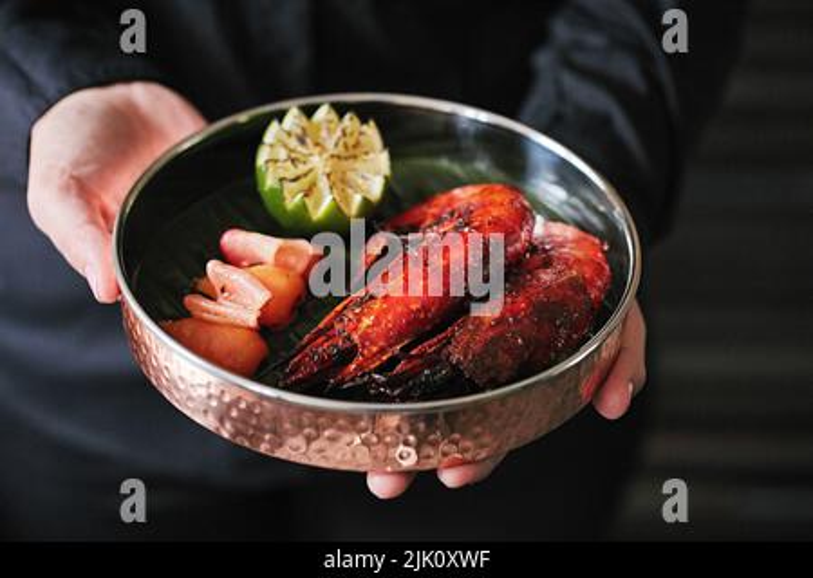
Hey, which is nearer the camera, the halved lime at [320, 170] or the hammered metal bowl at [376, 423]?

hammered metal bowl

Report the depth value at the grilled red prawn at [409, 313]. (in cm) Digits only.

64

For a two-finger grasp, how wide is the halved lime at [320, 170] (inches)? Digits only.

2

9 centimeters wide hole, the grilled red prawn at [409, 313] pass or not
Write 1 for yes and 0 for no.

1

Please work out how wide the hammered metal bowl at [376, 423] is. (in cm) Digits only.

19

